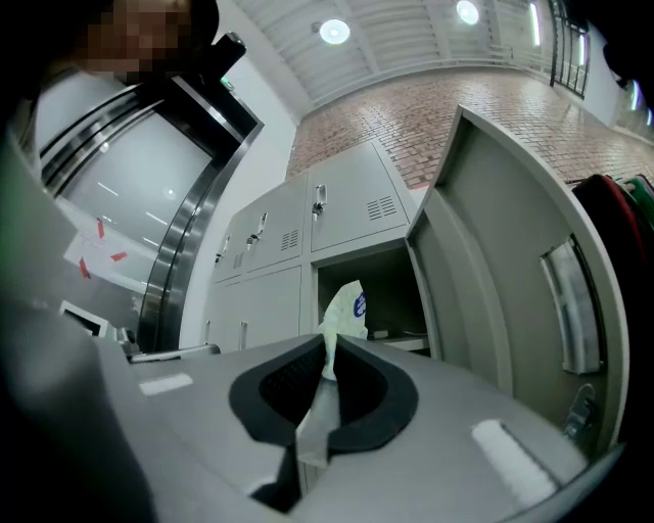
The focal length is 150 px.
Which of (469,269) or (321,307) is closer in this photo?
(469,269)

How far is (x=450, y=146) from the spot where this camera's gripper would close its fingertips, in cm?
23.5

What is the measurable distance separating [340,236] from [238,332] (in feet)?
1.447

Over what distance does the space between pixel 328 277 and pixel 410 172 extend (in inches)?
35.35

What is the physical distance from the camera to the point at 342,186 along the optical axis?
1.522ft

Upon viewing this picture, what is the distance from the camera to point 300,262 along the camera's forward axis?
420mm

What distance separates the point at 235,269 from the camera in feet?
1.901

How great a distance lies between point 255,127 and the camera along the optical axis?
124.7 cm

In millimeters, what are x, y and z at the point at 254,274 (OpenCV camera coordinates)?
(-253, 51, 500)

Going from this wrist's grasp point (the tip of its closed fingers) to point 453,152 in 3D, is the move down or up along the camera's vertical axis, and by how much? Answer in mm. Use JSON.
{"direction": "up", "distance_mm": 179}

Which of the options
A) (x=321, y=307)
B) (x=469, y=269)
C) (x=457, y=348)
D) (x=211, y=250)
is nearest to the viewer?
(x=469, y=269)

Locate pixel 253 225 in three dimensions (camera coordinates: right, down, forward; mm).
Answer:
(-335, -155, 648)

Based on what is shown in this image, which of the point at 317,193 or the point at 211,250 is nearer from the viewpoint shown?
the point at 317,193

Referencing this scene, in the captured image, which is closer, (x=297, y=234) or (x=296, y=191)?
(x=297, y=234)

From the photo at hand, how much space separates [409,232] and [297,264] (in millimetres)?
289

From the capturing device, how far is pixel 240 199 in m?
0.984

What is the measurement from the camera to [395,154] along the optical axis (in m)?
0.957

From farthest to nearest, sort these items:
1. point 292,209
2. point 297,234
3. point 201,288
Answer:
point 201,288
point 292,209
point 297,234

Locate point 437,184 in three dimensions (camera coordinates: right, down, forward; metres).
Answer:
(0.150, -0.103, 0.174)

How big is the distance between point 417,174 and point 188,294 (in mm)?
1414

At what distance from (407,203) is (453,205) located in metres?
0.191

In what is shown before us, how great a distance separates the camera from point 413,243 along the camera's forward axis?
0.286 meters

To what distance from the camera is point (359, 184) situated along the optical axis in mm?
433

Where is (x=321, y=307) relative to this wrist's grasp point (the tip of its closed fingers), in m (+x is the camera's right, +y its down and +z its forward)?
(-0.011, 0.071, 0.276)

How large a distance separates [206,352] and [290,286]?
0.890 ft

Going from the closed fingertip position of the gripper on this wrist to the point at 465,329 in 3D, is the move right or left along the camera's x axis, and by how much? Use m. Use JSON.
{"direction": "right", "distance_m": 0.177}

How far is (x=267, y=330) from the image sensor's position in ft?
1.251
